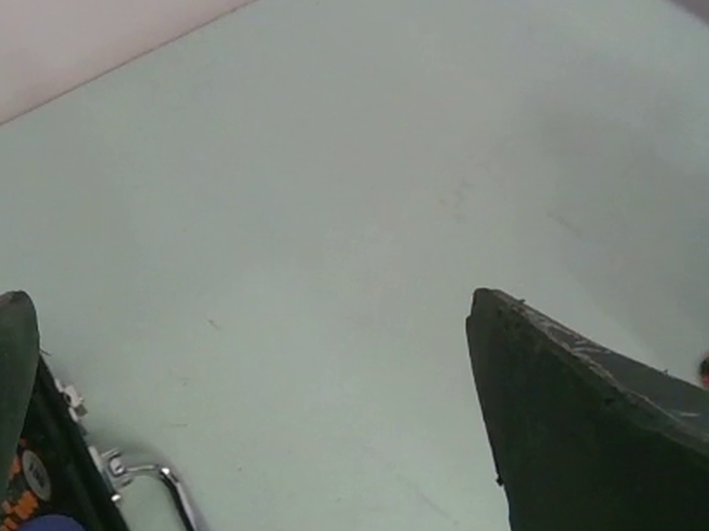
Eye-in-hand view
Input: the depth at the spot at column 214, row 480? A rough figure will do.
Output: 16 inches.
Input: the depth at the spot at column 21, row 38? A rough figure will do.
Output: The camera is 19 inches from the spot at column 21, row 38.
Input: depth of the spot at column 599, row 38
A rough figure will do.
Output: Estimated at 24 inches.
